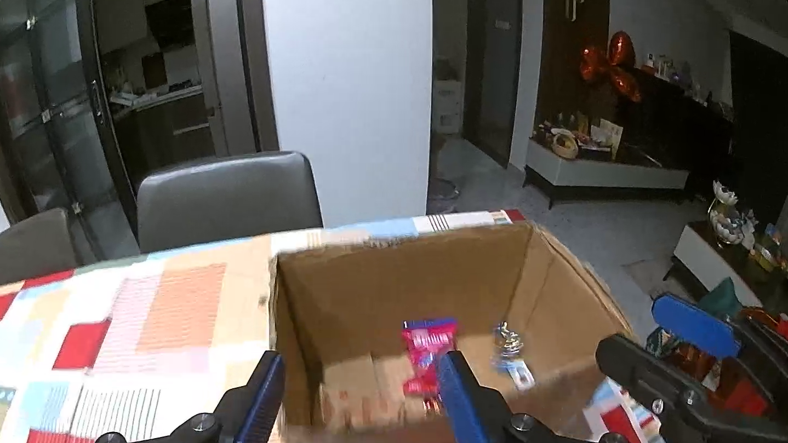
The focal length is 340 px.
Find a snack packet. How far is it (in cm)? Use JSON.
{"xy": [428, 338], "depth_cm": 31.9}
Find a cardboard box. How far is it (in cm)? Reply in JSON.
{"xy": [352, 432], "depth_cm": 14.4}
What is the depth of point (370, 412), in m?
0.26
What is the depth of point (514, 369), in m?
0.32
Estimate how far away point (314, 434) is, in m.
0.14
